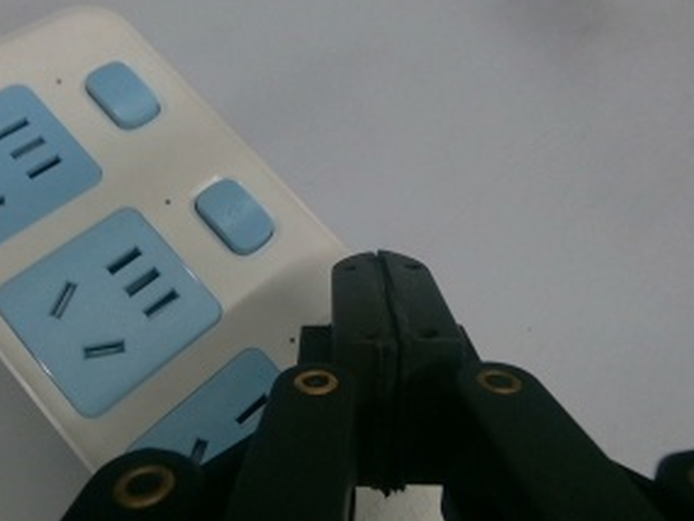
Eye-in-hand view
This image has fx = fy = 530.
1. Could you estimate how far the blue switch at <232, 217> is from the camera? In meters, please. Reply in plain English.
Maybe 0.119 meters.
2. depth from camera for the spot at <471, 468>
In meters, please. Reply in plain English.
The camera is 0.068 meters from the spot at <471, 468>.
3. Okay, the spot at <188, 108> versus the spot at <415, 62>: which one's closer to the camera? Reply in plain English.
Should be the spot at <188, 108>.
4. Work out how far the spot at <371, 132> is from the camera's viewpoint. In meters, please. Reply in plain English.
Looks like 0.176 meters.
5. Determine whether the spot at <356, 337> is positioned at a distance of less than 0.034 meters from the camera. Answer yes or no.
No.
